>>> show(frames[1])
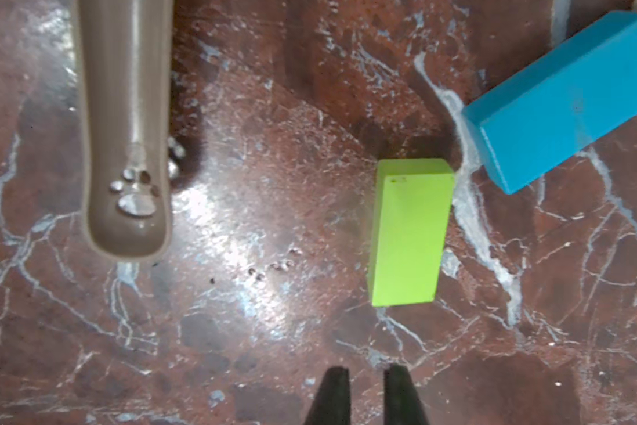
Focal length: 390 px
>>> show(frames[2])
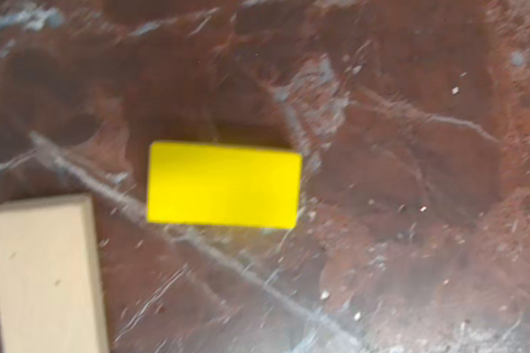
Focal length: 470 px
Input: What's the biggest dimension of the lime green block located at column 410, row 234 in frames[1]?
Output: 5.2 centimeters
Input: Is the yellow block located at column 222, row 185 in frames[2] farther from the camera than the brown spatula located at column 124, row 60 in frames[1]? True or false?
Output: true
